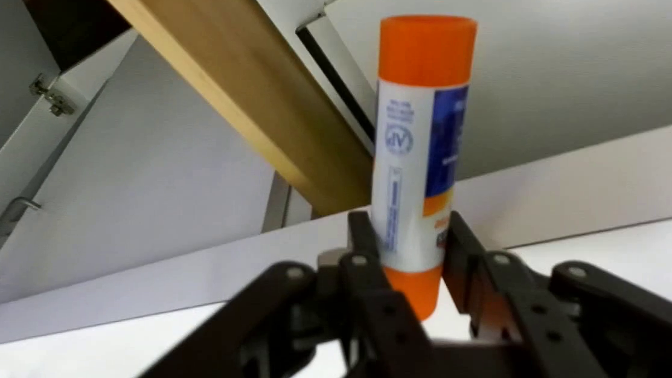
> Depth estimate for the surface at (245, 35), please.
Approximately 22.5 cm
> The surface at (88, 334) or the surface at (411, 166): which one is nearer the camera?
The surface at (411, 166)
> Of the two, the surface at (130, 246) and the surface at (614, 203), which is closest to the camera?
The surface at (614, 203)
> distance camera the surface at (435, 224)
Approximately 14.2 cm
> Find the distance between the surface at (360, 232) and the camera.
Approximately 14.8 cm
